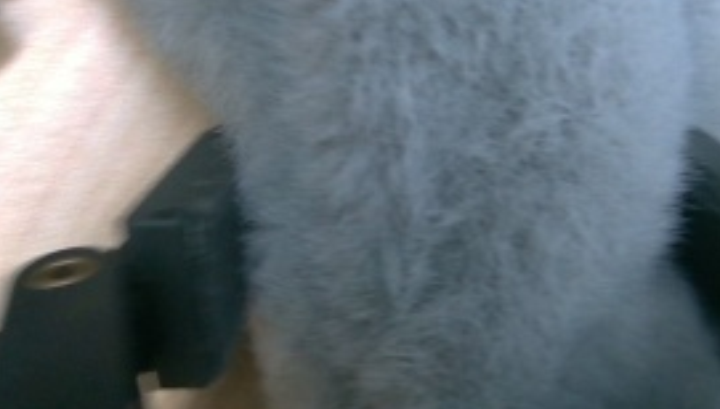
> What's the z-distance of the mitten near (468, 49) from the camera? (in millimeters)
72
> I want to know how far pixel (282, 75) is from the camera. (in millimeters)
79
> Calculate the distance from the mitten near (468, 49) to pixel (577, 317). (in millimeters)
38
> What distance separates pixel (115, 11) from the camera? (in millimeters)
112
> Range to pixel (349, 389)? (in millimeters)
78
